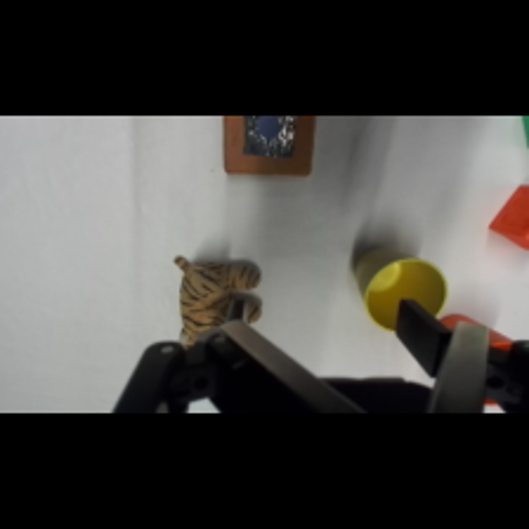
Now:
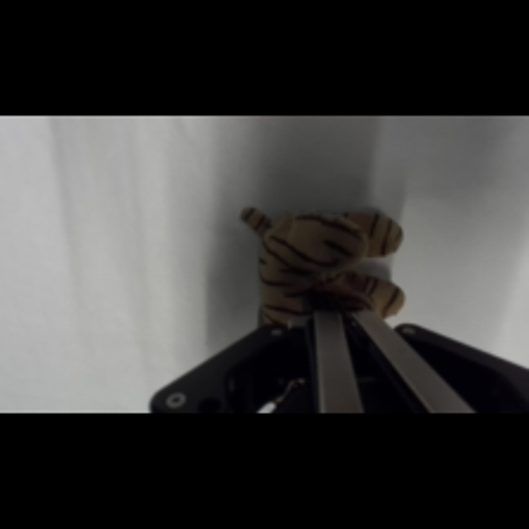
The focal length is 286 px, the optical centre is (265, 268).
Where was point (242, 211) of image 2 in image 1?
[174, 257]
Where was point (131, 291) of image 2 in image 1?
[107, 297]
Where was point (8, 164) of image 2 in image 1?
[41, 222]
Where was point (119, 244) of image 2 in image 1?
[102, 270]
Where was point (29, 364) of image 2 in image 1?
[43, 337]
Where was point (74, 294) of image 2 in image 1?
[74, 296]
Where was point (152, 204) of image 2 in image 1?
[122, 250]
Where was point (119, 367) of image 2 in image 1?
[98, 342]
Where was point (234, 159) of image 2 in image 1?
[169, 230]
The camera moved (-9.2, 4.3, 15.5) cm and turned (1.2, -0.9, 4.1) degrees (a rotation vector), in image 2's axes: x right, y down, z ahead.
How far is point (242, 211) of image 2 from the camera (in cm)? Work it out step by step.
Match in image 1: (174, 257)
Lens distortion: small
Without the rotation = (174, 257) rotated by (-1.2, 0.9, -4.1) degrees = (179, 269)
Disparity in x = 179 − 242 = -63 px
Pixels from centre = 179 − 265 = -86 px
Depth = (focal length × move right − pixels from centre × move ahead) ÷ disparity = (286 × (-9.2) − (-86) × 15.5) ÷ (-63) = (-2631.2 − (-1333)) ÷ (-63) = -1298.2 ÷ (-63) = 20.6 cm
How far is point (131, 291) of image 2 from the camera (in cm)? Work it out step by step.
Match in image 1: (107, 297)
Lens distortion: small
Without the rotation = (107, 297) rotated by (-1.2, 0.9, -4.1) degrees = (115, 314)
Disparity in y = 314 − 291 = 23 px
Pixels from centre = 314 − 268 = 46 px
Depth = (focal length × move down − pixels from centre × move ahead) ÷ disparity = (286 × 4.3 − 46 × 15.5) ÷ 23 = (1229.8 − 713) ÷ 23 = 516.8 ÷ 23 = 22.5 cm
